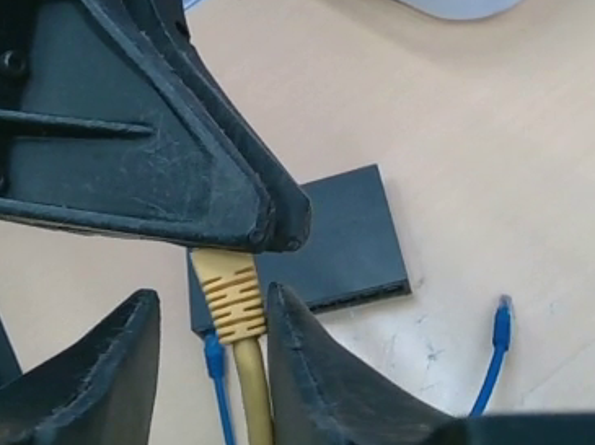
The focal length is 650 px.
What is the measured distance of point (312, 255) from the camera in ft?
1.526

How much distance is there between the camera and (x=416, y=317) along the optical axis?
44.9 centimetres

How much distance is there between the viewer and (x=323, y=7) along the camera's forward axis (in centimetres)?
62.6

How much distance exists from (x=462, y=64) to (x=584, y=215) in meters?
0.167

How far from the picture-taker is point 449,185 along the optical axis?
19.45 inches

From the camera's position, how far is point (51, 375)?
0.090 m

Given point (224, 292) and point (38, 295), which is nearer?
point (224, 292)

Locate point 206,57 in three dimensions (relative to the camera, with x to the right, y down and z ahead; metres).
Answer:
(-0.092, -0.164, 0.636)

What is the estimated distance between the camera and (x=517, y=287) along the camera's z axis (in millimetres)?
442

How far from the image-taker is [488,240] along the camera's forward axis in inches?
18.28

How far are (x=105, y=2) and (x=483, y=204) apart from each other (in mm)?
377

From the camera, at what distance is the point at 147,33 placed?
173 mm

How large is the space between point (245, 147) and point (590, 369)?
0.335 metres

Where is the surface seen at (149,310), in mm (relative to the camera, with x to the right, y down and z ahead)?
(-29, 17, 126)

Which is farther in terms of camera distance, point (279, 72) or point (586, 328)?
point (279, 72)

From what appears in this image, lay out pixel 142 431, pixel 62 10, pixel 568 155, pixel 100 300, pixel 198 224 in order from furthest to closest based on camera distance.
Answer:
pixel 100 300 → pixel 568 155 → pixel 62 10 → pixel 198 224 → pixel 142 431

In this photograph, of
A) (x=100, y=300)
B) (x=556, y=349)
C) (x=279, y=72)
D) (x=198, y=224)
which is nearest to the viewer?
(x=198, y=224)

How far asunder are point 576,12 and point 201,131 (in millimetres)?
496

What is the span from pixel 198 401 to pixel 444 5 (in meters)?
0.378

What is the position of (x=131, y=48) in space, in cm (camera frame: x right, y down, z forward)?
(-3.9, -4.1, 14.6)

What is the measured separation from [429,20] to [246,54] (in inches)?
6.74

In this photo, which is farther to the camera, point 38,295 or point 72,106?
point 38,295

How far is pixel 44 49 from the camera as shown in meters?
0.160
